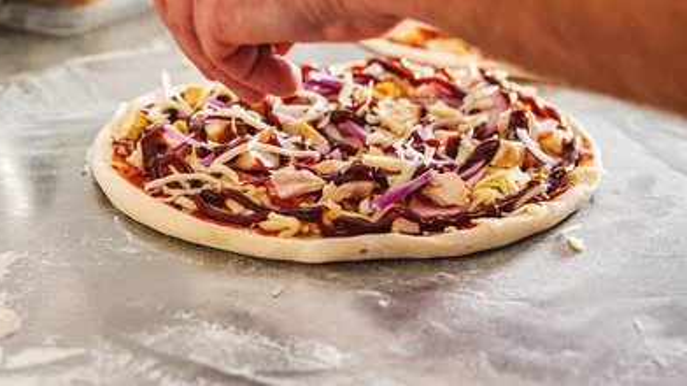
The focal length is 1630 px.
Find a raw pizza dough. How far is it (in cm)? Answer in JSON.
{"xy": [330, 246], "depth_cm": 92.2}
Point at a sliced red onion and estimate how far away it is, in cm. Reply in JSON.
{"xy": [402, 192], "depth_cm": 96.0}
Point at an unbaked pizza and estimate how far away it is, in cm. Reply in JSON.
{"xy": [349, 164], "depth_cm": 97.8}
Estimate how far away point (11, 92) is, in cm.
115.8
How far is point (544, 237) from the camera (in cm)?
95.5
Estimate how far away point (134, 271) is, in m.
0.918
